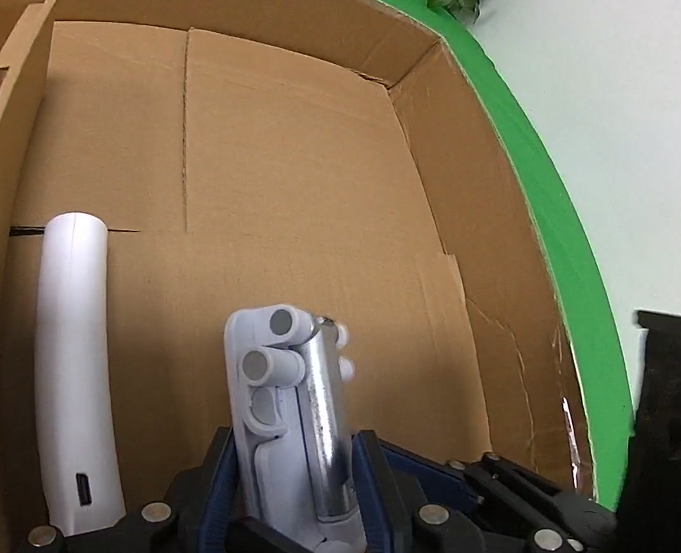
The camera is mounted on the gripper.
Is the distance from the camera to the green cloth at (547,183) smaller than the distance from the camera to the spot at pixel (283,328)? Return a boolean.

False

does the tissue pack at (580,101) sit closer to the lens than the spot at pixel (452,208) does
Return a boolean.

I don't see a tissue pack.

